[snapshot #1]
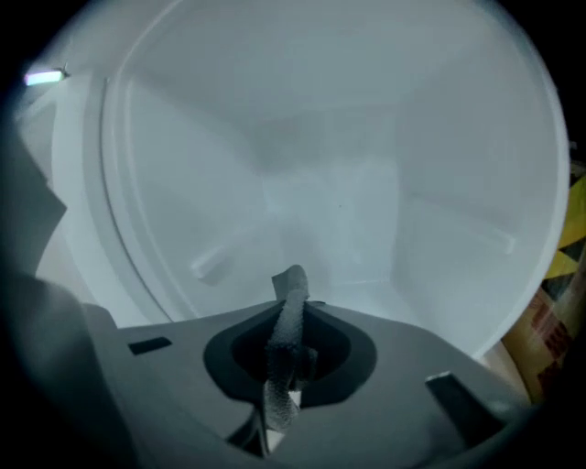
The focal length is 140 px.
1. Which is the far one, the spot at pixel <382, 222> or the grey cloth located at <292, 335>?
The spot at pixel <382, 222>
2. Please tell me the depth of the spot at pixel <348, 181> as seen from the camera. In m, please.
0.185 m
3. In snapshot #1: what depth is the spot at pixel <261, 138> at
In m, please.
0.172 m
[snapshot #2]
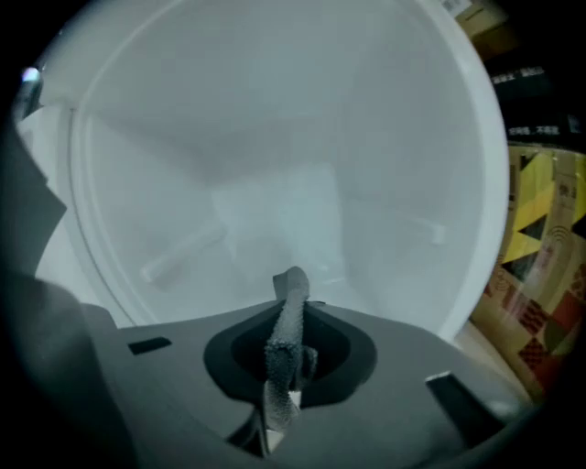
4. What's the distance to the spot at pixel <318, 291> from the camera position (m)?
0.248 m
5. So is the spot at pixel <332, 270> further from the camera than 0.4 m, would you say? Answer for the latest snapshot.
No
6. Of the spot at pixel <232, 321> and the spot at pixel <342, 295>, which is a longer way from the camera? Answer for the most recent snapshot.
The spot at pixel <342, 295>
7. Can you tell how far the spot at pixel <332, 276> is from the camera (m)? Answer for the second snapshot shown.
0.244 m
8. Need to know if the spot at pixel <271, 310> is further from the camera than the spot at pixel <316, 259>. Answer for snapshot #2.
No
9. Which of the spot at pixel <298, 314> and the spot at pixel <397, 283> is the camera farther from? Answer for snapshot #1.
The spot at pixel <397, 283>
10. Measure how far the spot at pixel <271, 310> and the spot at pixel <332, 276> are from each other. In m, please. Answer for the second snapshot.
0.183 m
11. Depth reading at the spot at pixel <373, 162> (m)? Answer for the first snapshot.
0.168 m
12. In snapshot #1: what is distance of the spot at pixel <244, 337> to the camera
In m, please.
0.057 m
